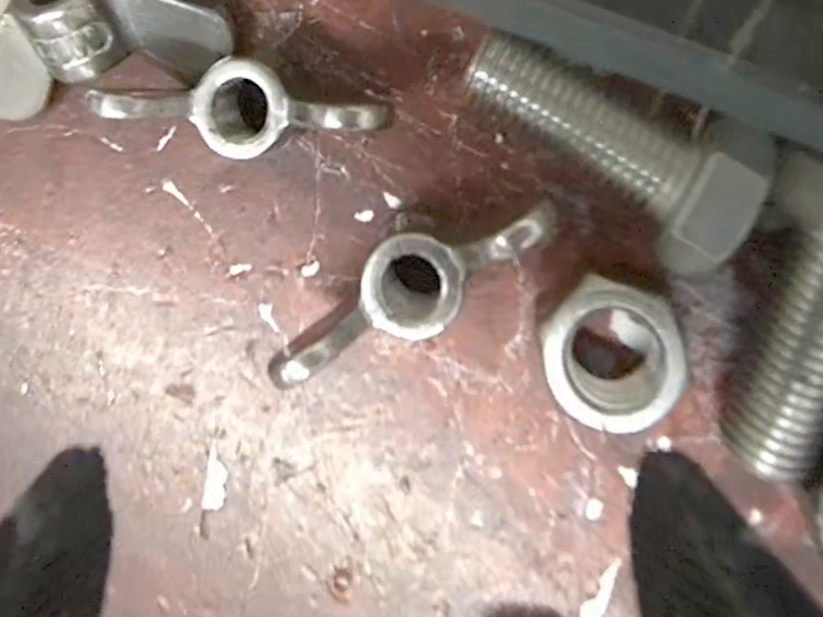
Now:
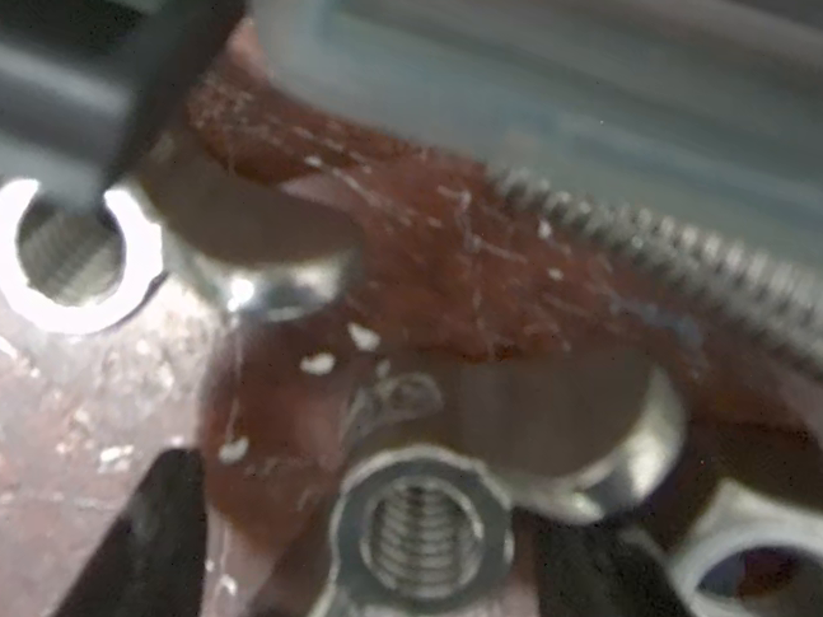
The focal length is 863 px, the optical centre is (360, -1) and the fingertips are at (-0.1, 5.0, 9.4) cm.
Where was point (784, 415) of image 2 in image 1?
[639, 262]
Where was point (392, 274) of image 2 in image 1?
[410, 161]
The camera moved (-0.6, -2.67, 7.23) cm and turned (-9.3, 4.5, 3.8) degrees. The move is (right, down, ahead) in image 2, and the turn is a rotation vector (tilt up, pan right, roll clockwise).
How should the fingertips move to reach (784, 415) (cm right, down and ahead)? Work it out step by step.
Same point in image 1: (639, 262)
Lens distortion: small
Corrected for the turn = (639, 262) rotated by (9.3, -4.5, -3.8) degrees = (569, 95)
Parallax in y = 95 - 415 = -320 px
Pixels from centre = 95 - (-1) = 96 px
Depth = (focal length * move down - pixels from centre * move ahead) / parallax = (863 * (-2.67) - 96 * 7.23) / (-320) = (-2304.21 - 694.08) / (-320) = -2998.29 / (-320) = 9.4 cm
Right of the camera: about 4.6 cm
Down from the camera: about 4.2 cm
Offset = (right, down, depth) - fingertips = (4.6, 4.2, 9.4) - (-0.1, 5.0, 9.4) = (4.7, -0.8, 0.0) cm
Would the fingertips close on that exact spot? maybe
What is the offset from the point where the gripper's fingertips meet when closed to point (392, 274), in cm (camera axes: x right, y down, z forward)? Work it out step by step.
Same point in image 1: (410, 161)
Lens distortion: small
Corrected for the turn = (410, 161) rotated by (9.3, -4.5, -3.8) degrees = (348, 18)
Parallax in y = 18 - 274 = -256 px
Pixels from centre = 18 - (-1) = 19 px
Depth = (focal length * move down - pixels from centre * move ahead) / parallax = (863 * (-2.67) - 19 * 7.23) / (-256) = (-2304.21 - 137.37) / (-256) = -2441.58 / (-256) = 9.5 cm
Right of the camera: about 0.4 cm
Down from the camera: about 2.8 cm
Offset = (right, down, depth) - fingertips = (0.4, 2.8, 9.5) - (-0.1, 5.0, 9.4) = (0.5, -2.2, 0.1) cm
Would the fingertips close on that exact spot? no
